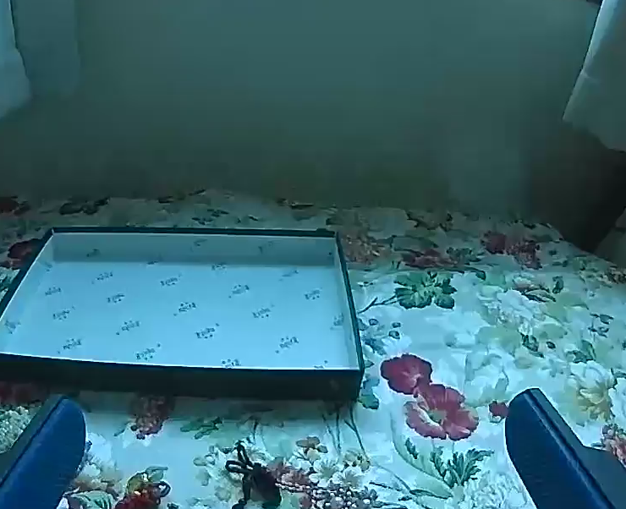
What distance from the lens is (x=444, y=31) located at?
68.4 cm

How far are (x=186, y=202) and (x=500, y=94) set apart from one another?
496mm

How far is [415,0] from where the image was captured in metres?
0.658

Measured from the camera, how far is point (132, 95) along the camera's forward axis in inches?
27.82

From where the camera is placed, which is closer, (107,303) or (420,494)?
(420,494)

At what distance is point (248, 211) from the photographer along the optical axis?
2.231 ft

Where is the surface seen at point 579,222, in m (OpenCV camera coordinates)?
(0.489, -0.058, 0.863)

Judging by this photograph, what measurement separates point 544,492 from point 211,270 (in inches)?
19.08

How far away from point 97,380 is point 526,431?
365mm

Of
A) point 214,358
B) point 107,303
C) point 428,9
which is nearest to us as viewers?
point 214,358

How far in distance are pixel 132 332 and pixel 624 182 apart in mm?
842

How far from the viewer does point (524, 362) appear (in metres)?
0.460

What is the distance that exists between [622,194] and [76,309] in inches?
35.05

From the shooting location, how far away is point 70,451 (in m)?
0.104

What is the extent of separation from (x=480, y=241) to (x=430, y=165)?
170 mm

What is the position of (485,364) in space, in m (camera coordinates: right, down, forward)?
(0.160, 0.102, 0.456)

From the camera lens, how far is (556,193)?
2.721 ft

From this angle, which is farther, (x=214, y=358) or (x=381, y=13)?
(x=381, y=13)

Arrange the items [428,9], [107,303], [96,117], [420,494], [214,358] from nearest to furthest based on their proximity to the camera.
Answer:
[420,494] → [214,358] → [107,303] → [428,9] → [96,117]

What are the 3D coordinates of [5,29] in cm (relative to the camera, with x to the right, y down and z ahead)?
(-36.8, -27.3, 50.2)

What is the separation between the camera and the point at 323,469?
0.356m

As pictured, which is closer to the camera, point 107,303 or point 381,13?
point 107,303

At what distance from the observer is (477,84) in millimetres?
728
